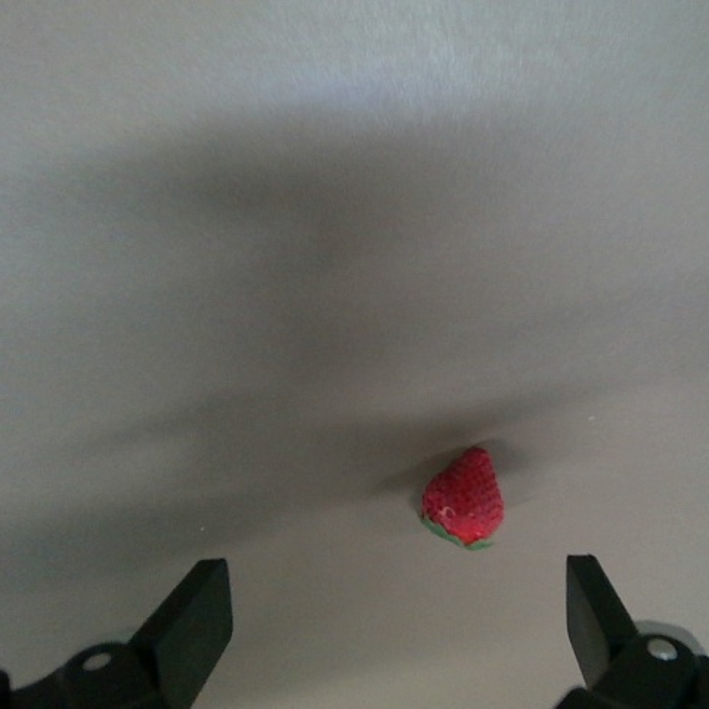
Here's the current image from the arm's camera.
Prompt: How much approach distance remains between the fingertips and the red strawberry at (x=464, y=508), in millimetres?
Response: 49 mm.

